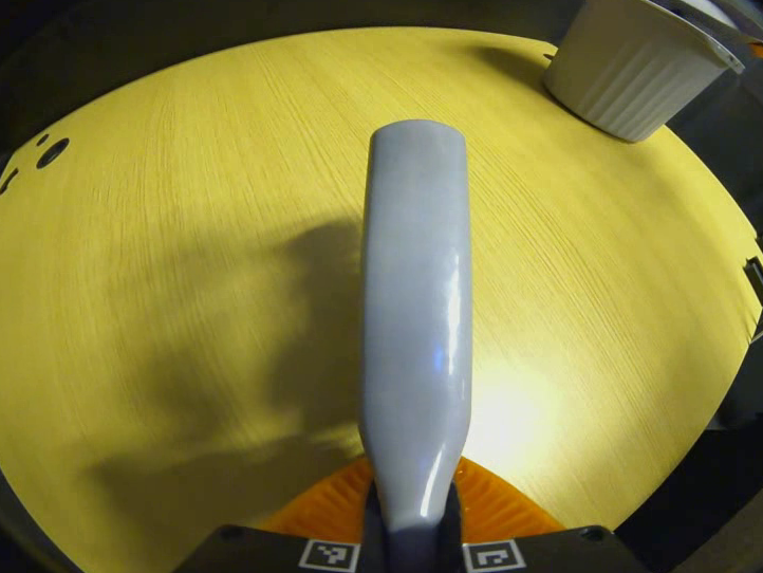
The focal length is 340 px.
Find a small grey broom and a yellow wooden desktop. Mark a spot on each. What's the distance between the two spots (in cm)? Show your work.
Small grey broom: at (416, 298), depth ≈ 9.9 cm
Yellow wooden desktop: at (162, 266), depth ≈ 15.3 cm
Gap in the image plane ≈ 14.6 cm
Depth gap = 15.3 - 9.9 = 5.4 cm
Total distance = √(gap in the image plane² + depth gap²) = √(14.6² + 5.4²) = 15.6 cm
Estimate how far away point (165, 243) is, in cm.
15.6
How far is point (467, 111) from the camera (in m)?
0.23
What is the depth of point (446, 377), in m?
0.10
